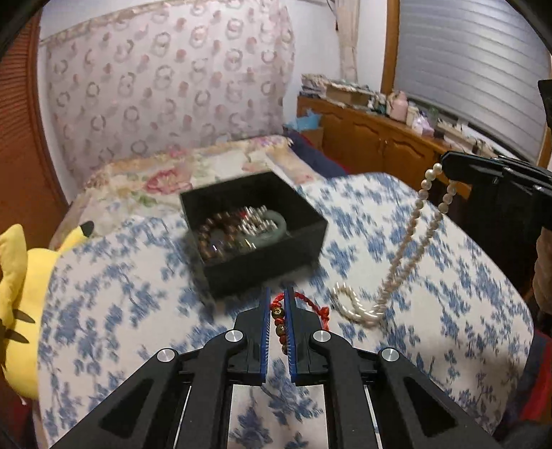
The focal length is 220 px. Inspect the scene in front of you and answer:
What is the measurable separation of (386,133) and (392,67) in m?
0.818

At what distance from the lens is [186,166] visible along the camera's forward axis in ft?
3.597

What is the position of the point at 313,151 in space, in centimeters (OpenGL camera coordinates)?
(22.1, 43.6, -125.4)

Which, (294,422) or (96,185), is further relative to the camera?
(96,185)

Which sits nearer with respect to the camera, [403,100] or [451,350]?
[451,350]

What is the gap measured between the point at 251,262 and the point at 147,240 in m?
0.171

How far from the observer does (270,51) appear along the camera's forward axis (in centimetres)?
157.8

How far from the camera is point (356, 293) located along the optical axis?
21.5cm

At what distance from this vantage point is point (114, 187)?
89.8 cm

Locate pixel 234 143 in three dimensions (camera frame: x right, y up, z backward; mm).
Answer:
(-263, 522, -1338)

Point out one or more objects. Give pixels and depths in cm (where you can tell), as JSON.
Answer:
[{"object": "red cord bracelet", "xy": [279, 318]}, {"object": "black box", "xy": [254, 231], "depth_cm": 26.8}, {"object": "pearl necklace", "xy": [396, 266]}, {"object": "pale green bangle", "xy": [274, 227]}, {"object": "brown bead bracelet", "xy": [209, 232]}]

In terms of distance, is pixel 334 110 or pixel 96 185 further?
pixel 334 110

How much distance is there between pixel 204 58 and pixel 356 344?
210.7cm

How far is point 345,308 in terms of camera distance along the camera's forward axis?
20.0 centimetres

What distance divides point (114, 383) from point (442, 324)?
345 millimetres

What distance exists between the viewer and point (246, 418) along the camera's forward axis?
0.390 ft

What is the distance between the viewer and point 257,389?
0.140 m

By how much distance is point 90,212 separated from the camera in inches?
27.87
